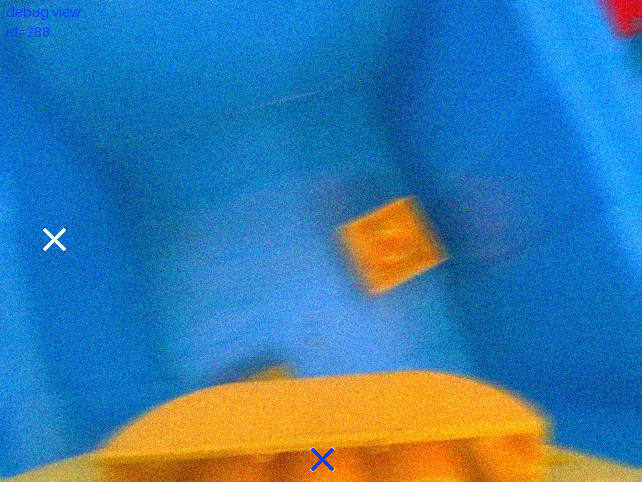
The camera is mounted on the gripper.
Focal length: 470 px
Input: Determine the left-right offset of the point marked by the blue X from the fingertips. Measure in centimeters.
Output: 0.1 to the left
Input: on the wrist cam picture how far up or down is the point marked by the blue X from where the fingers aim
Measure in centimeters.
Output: 1.6 up
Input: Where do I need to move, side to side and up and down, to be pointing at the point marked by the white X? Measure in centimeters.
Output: 7.0 to the left, 3.2 up
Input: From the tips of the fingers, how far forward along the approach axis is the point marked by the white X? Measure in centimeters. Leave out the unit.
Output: 4.2
